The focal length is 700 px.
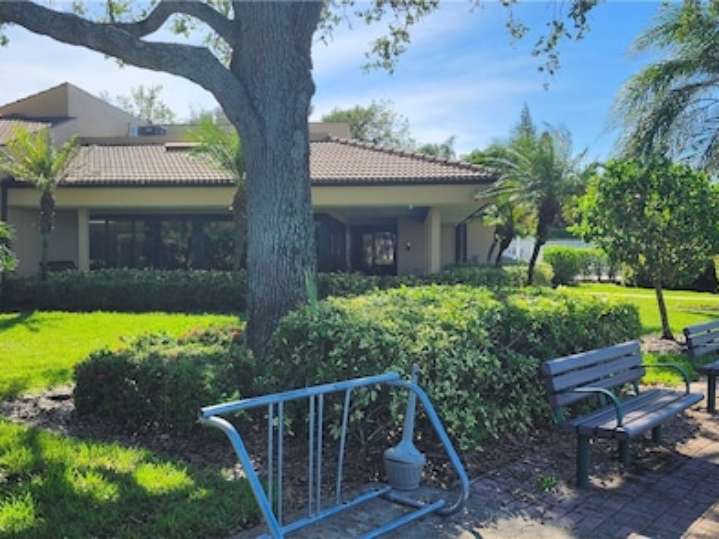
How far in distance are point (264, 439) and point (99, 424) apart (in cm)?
156

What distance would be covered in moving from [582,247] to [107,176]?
87.9 feet

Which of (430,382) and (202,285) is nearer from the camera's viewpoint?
(430,382)

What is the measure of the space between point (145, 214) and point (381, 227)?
7.83m

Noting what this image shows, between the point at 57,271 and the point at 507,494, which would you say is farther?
the point at 57,271

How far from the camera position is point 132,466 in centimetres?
483

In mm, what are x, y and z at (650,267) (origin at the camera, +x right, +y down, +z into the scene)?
(4465, -28, 11295)

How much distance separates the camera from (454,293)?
7831 mm

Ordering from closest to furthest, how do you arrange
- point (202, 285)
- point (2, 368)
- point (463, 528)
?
point (463, 528)
point (2, 368)
point (202, 285)

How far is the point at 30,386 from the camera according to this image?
749 centimetres

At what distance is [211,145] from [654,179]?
9565 mm

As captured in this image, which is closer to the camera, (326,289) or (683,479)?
(683,479)

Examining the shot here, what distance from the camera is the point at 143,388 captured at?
5.80 metres

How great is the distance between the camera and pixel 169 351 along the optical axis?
640cm

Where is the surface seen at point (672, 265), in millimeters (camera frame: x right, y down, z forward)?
(4709, -55, 11107)

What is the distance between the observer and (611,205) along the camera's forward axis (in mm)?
11084

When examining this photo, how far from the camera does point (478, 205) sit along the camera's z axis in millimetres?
18887

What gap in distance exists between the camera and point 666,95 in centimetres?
1830

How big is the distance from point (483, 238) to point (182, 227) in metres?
14.5

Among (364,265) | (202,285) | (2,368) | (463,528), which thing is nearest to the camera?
(463,528)

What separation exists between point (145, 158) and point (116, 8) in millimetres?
11249

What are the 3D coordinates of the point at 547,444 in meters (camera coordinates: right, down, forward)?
(1.59, 1.50, 6.13)

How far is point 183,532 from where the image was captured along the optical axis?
3.81 metres
